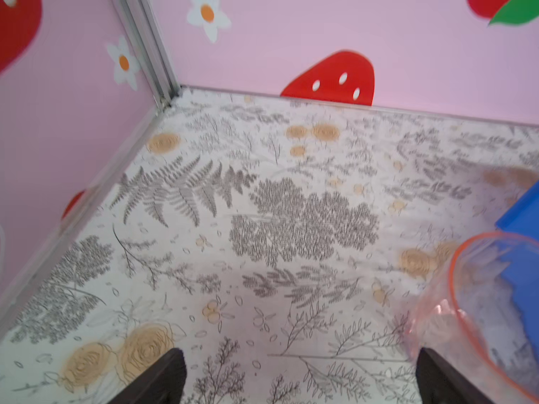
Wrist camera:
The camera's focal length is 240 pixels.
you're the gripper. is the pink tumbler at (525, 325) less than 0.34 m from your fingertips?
Yes.
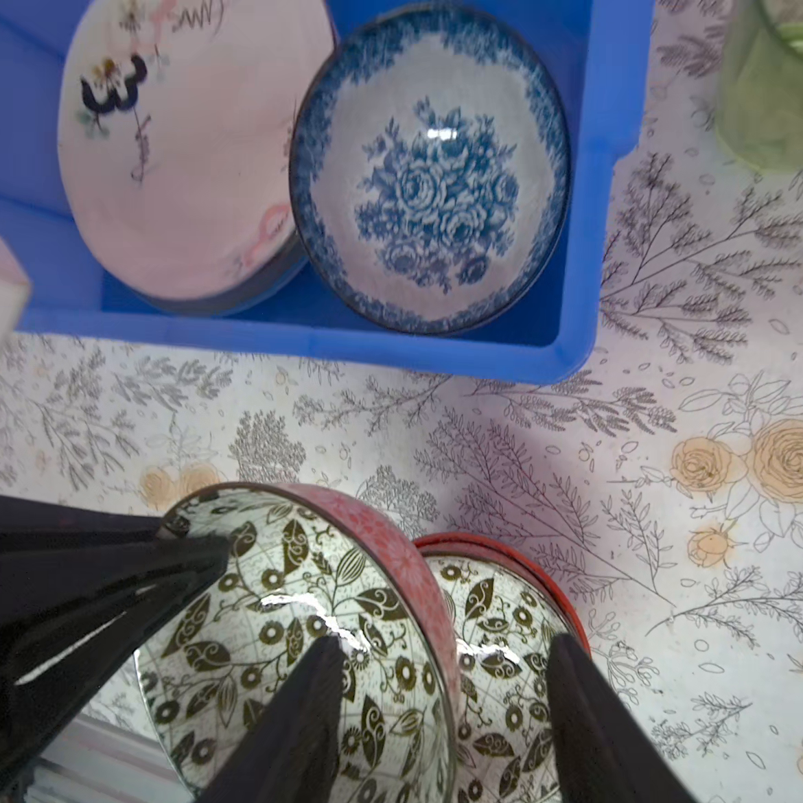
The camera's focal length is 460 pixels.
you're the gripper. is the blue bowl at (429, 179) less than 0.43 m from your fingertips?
Yes.
